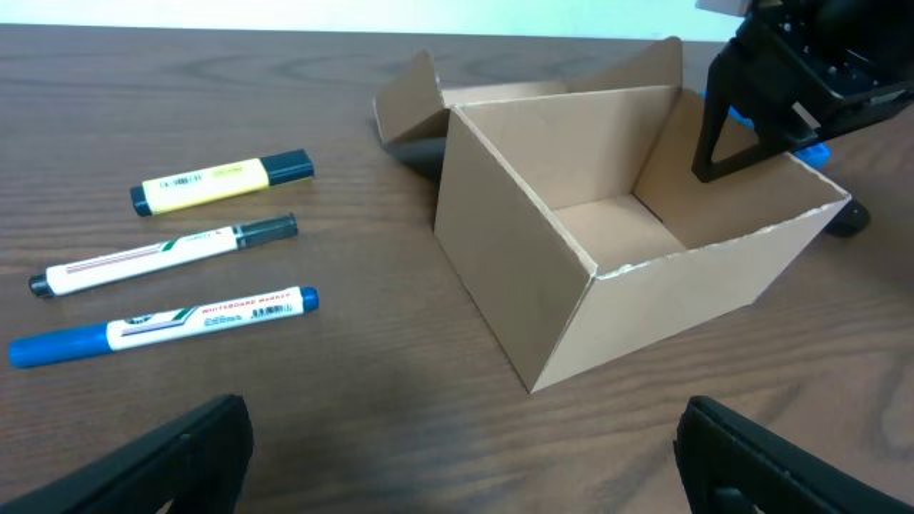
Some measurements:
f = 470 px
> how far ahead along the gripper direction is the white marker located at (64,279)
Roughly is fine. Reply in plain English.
Roughly 6 in.
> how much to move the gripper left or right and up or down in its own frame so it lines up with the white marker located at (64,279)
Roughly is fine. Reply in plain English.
Move the gripper 8 in left and 2 in down.
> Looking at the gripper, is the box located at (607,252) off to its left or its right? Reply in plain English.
That's right.
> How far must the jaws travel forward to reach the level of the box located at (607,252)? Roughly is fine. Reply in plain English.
9 in along the approach axis.
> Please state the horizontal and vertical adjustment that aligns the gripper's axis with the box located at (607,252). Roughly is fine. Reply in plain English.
The alignment correction needed for the box located at (607,252) in the gripper's frame is 4 in right and 3 in down.
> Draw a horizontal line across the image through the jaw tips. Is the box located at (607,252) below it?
No.
